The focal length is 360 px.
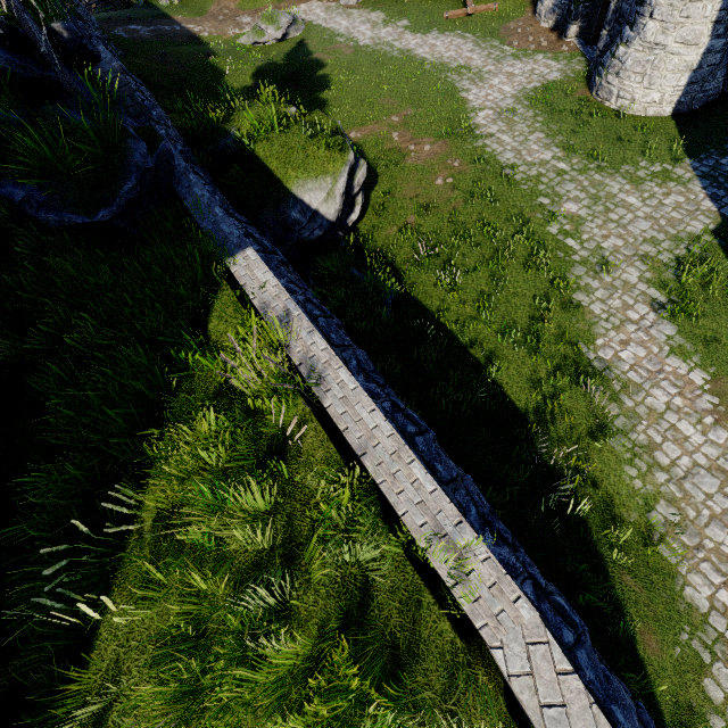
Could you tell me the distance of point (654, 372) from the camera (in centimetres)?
894

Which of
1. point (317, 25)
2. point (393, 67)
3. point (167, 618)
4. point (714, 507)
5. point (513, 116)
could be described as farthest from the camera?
point (317, 25)

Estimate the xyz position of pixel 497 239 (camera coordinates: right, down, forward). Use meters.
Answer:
(4.38, -4.08, 11.93)

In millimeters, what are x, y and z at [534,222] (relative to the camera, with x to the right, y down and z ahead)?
(5632, -4690, 12055)

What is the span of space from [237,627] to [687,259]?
13.7 m

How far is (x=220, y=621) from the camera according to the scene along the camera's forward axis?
132 inches

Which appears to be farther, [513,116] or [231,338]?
[513,116]

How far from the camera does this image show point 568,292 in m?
10.4

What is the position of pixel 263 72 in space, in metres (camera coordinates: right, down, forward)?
(-5.43, -15.73, 19.62)

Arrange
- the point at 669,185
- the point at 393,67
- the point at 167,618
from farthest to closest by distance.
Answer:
the point at 393,67, the point at 669,185, the point at 167,618

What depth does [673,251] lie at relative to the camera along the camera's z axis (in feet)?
34.8

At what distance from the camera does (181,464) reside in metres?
4.11

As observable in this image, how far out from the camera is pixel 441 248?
12.1m

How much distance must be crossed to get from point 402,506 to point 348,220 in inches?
410

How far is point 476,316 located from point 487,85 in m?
13.2

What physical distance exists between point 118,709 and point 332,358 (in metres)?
3.72

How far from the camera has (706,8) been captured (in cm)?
1141

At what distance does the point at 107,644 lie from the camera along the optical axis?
3461 mm

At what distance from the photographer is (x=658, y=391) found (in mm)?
8688

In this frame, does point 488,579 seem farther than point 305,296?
No

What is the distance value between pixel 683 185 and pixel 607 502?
10933 millimetres

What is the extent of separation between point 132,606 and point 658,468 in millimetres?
9583

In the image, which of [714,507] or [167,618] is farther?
[714,507]
